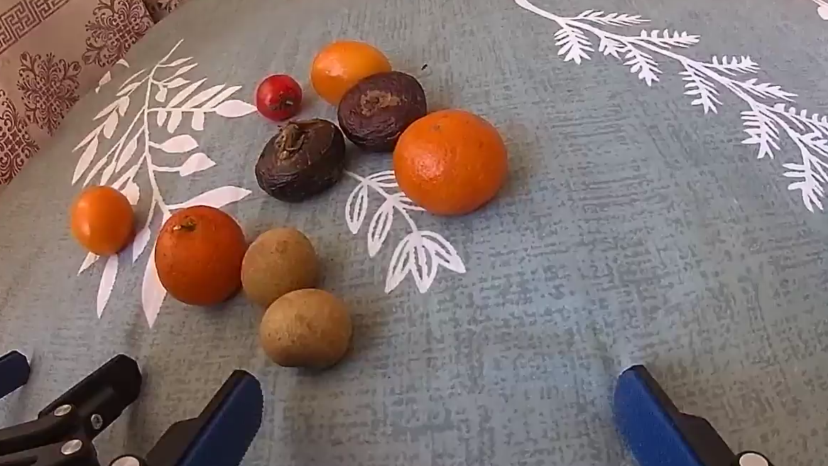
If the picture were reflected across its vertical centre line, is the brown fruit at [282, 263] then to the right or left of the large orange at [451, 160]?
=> right
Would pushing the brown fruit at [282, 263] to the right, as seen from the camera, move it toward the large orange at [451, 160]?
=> yes
